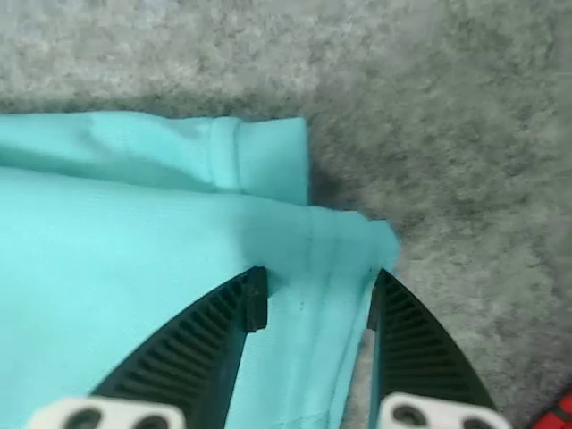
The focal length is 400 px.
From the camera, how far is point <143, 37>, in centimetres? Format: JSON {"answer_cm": 12.9}
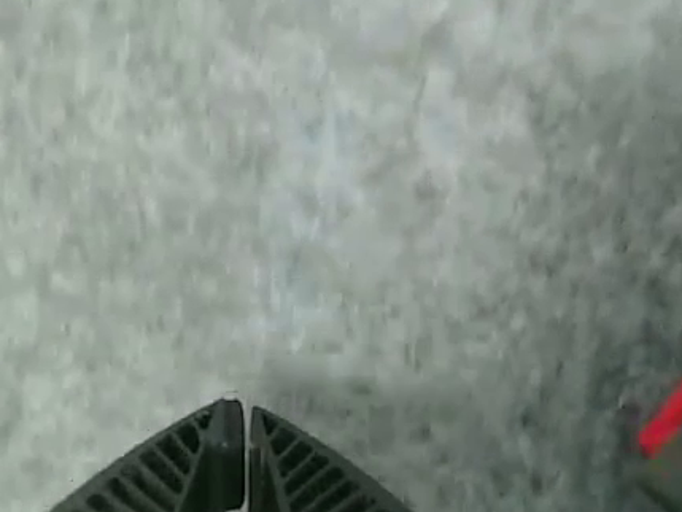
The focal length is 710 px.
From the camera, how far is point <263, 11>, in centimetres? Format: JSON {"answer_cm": 15.5}
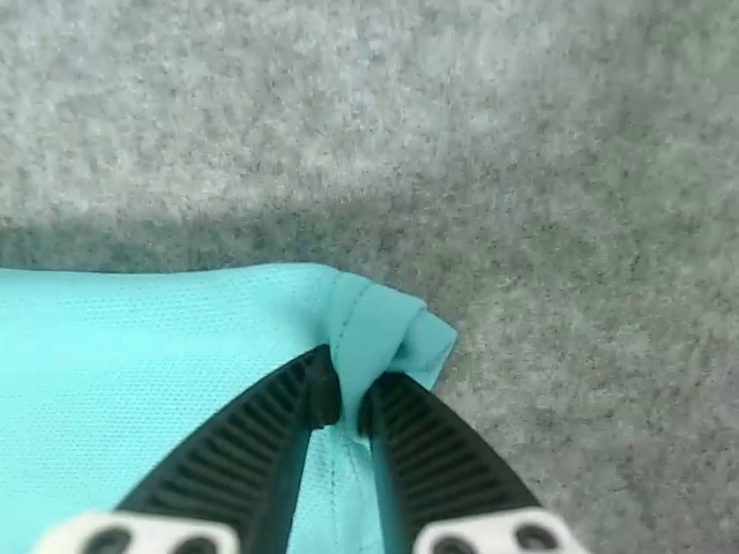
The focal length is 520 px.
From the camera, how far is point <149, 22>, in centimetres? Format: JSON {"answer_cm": 13.9}
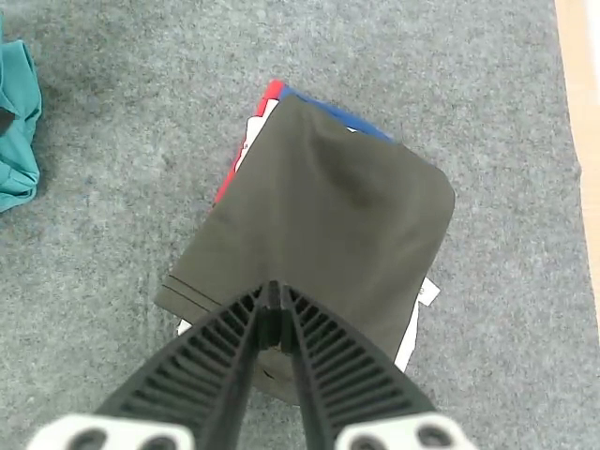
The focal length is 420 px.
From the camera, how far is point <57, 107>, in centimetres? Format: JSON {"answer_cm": 29.2}
